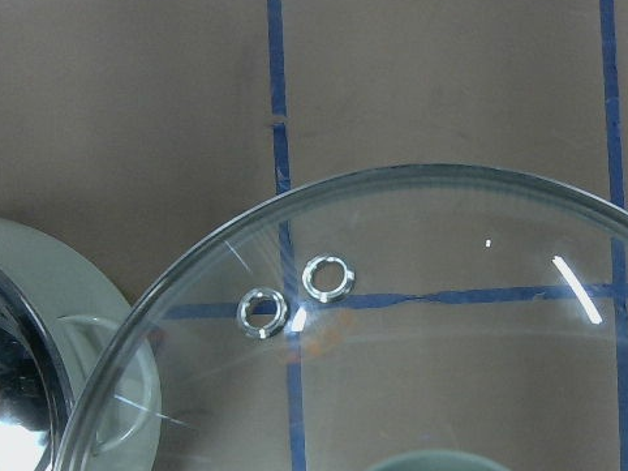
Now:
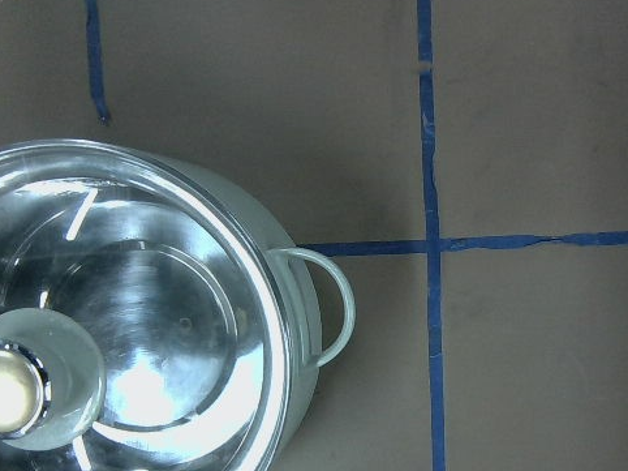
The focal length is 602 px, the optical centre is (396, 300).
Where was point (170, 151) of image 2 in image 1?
[8, 209]
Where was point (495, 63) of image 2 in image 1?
[352, 116]
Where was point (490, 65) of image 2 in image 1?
[347, 118]
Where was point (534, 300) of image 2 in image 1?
[401, 363]
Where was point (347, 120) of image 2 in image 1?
[197, 175]
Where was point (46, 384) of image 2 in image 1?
out of view
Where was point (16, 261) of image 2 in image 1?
out of view
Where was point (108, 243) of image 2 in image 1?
out of view
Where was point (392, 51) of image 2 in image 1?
[244, 104]
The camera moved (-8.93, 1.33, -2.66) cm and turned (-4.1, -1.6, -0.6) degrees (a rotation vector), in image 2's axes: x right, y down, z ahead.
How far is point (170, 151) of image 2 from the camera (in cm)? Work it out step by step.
In image 1: (8, 209)
Lens distortion: small
With the camera's turn undone = (8, 209) rotated by (4.1, 1.6, 0.6) degrees = (28, 162)
Disparity in x = 28 - 170 = -142 px
Pixels from centre = 28 - 396 = -368 px
Depth = (focal length * move right - pixels from centre * move ahead) / disparity = (602 * (-8.93) - (-368) * (-2.66)) / (-142) = (-5375.86 - 978.88) / (-142) = -6354.74 / (-142) = 44.8 cm
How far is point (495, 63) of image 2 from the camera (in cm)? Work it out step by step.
In image 1: (352, 116)
Lens distortion: small
With the camera's turn undone = (352, 116) rotated by (4.1, 1.6, 0.6) degrees = (370, 68)
Disparity in x = 370 - 495 = -125 px
Pixels from centre = 370 - 396 = -26 px
Depth = (focal length * move right - pixels from centre * move ahead) / disparity = (602 * (-8.93) - (-26) * (-2.66)) / (-125) = (-5375.86 - 69.16) / (-125) = -5445.02 / (-125) = 43.6 cm
